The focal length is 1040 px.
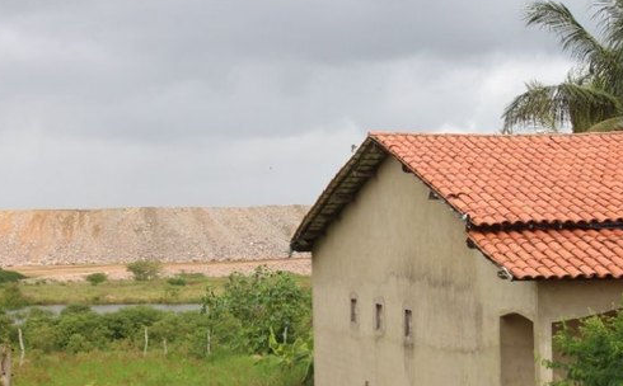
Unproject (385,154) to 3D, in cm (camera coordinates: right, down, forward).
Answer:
(120, -63, 1677)

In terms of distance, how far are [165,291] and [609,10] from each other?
4544 cm

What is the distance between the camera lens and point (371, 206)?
17823 mm

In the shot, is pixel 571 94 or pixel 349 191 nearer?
pixel 349 191

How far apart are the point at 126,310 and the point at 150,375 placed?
14.0 metres

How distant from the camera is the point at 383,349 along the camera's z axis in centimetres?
1742

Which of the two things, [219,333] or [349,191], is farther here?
[219,333]

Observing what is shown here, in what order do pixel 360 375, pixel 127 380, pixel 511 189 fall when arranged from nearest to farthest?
pixel 511 189 < pixel 360 375 < pixel 127 380

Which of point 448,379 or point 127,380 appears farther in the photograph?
point 127,380

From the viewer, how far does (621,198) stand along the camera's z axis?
47.9ft

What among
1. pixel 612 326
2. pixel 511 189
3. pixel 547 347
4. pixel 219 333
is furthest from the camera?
pixel 219 333

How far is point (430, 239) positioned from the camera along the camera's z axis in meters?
15.5

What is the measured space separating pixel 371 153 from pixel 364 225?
5.66ft

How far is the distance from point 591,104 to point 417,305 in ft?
40.5

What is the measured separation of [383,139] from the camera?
1634cm

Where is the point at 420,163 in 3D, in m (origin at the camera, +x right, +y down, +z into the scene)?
(1.62, -0.44, 15.44)

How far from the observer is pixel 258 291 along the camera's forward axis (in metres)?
35.2

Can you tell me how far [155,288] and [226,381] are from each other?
4811 cm

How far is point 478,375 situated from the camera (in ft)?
45.9

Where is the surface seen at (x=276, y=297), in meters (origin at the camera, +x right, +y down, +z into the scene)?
(-1.16, 3.48, 34.39)

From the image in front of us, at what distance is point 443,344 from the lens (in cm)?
1508

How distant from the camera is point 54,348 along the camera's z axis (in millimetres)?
33250

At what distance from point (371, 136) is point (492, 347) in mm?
4355
